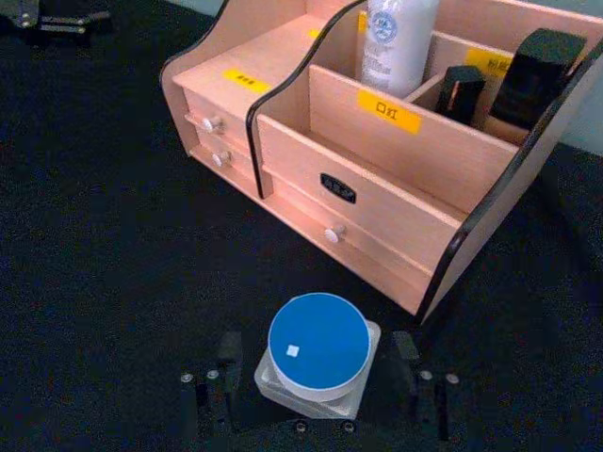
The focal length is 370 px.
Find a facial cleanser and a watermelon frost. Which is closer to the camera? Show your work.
Facial cleanser: pixel (397, 41), depth: about 23.5 cm
Watermelon frost: pixel (317, 350), depth: about 18.7 cm
Depths: 18.7 < 23.5
Closer to the camera: watermelon frost
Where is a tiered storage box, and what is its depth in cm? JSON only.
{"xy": [377, 179], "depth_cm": 21.7}
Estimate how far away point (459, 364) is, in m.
0.234
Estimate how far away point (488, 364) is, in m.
0.233
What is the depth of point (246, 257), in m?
0.297
